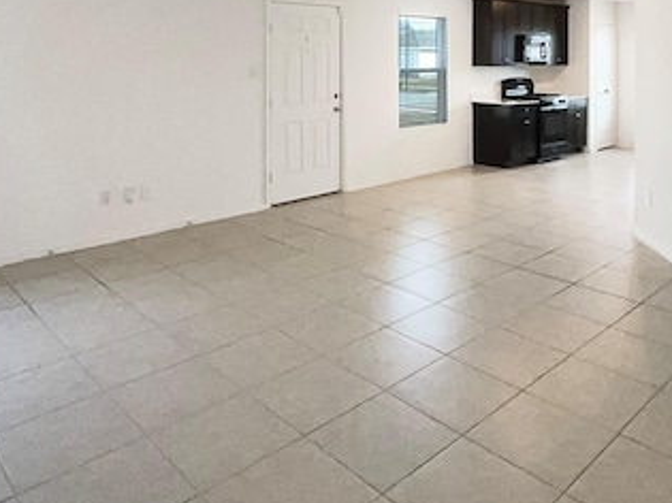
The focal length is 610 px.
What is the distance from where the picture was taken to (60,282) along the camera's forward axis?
14.6 feet

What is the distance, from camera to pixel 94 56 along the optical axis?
490cm

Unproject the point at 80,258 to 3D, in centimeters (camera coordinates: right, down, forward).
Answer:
(-196, 1, 495)

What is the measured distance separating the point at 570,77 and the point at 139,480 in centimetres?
897

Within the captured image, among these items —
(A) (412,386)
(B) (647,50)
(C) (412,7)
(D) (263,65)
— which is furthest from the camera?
(C) (412,7)

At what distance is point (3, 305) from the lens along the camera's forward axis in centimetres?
409

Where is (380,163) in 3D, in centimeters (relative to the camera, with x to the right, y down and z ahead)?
(56, -111, 726)

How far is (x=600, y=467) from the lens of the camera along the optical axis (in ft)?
7.58

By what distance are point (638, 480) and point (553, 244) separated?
2919 mm

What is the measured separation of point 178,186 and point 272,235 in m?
1.01

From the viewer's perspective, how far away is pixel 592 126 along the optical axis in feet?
30.2

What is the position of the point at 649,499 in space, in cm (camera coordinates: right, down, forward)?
(107, 83, 214)

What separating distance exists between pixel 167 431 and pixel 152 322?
116cm

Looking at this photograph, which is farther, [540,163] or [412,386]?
[540,163]

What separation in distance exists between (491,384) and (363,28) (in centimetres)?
493

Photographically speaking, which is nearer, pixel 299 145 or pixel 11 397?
pixel 11 397

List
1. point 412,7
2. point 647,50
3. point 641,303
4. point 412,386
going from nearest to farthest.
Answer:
point 412,386
point 641,303
point 647,50
point 412,7

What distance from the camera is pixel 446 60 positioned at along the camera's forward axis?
25.3ft

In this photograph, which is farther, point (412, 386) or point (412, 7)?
point (412, 7)

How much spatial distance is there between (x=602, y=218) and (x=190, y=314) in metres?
3.92

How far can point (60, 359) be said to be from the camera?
3.35 meters

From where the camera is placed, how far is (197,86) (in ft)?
18.1

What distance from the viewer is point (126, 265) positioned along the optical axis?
4774 millimetres
